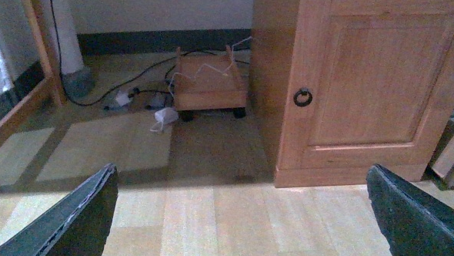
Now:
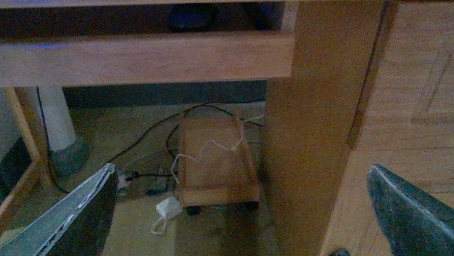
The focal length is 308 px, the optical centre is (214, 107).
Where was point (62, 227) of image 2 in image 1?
on the gripper
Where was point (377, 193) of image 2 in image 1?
on the gripper
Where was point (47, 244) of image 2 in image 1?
on the gripper
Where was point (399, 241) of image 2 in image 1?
on the gripper
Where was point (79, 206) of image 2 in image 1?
on the gripper
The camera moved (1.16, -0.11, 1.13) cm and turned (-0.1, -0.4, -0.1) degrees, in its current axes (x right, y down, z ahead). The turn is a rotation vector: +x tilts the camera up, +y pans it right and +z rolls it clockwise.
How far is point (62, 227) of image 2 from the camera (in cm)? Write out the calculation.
Same point in image 1: it moves with the camera, so can't triangulate
Depth by eye ≈ 7.0 cm
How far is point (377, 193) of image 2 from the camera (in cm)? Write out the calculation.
Same point in image 1: it moves with the camera, so can't triangulate
Depth by eye ≈ 9.6 cm
